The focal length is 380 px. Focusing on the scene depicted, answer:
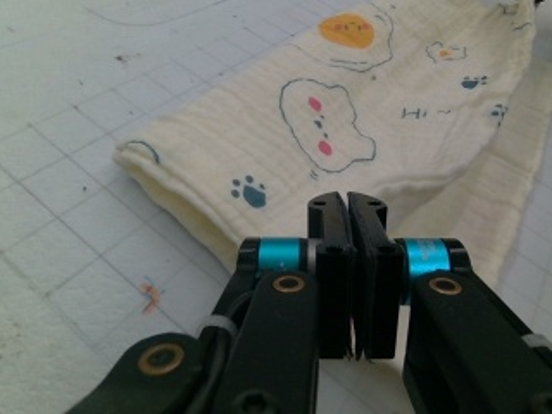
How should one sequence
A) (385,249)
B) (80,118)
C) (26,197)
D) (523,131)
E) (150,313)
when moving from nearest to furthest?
(385,249), (150,313), (26,197), (80,118), (523,131)

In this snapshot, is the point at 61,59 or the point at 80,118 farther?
the point at 61,59

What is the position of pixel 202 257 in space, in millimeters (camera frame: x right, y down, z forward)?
(-26, 18, 138)

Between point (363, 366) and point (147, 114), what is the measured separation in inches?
5.72

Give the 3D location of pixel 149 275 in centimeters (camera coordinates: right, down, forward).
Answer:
(-4.4, 2.4, 13.5)

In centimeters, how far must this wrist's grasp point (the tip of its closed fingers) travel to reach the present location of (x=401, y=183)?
7.3

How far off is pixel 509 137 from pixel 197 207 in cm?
19.3

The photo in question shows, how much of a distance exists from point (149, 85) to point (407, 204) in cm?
14.2

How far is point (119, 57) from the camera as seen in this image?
206 millimetres

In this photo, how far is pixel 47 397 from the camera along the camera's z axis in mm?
110

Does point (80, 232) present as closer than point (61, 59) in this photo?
Yes

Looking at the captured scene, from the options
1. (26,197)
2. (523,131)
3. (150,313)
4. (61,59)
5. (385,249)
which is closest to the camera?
(385,249)

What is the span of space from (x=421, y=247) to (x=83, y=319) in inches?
4.17

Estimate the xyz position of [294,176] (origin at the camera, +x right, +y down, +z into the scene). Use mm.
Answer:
(8, -14, 168)

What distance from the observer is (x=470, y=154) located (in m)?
0.189

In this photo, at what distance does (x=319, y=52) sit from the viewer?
0.223 meters

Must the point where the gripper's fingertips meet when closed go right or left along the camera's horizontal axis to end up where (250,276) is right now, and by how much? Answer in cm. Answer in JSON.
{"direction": "left", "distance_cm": 2.4}

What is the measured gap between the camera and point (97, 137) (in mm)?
170

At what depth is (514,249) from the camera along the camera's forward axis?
0.541 ft

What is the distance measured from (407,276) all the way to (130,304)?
0.306 ft

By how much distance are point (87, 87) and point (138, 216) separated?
83mm

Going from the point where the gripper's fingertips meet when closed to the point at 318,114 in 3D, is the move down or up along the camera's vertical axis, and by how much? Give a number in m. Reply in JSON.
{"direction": "up", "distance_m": 0.056}

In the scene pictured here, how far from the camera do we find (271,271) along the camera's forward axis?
7.9 centimetres

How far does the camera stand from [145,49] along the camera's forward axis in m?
0.214

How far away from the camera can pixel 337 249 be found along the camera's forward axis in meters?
0.079

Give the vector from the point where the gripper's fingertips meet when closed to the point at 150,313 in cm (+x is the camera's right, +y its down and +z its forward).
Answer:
(-6.0, 2.8, 1.5)
